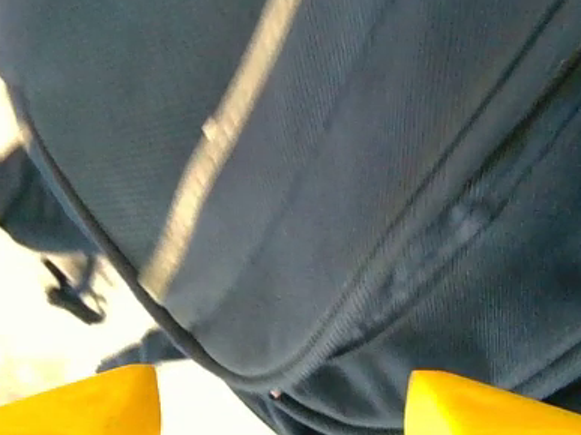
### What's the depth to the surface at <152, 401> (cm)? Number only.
9.1

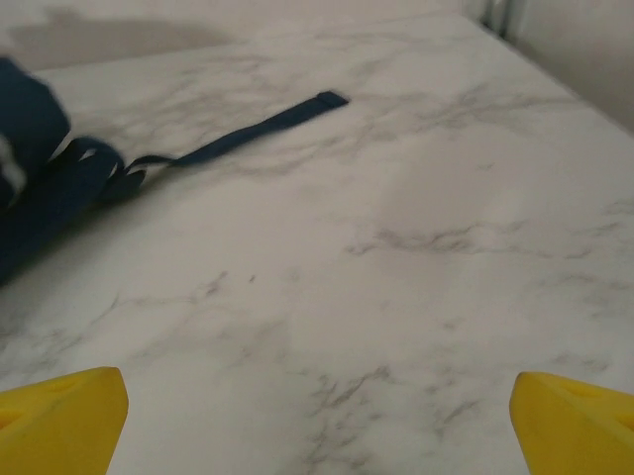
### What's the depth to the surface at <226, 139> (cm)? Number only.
28.0

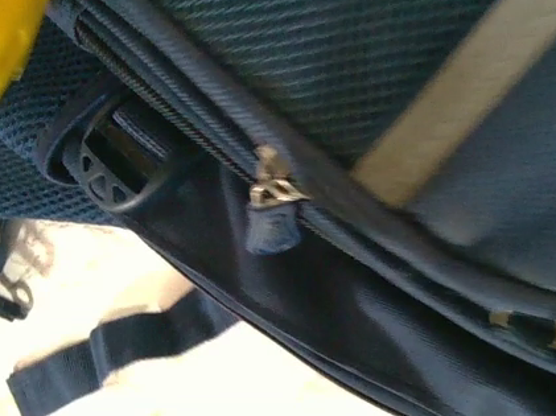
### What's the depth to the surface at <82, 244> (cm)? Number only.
22.8

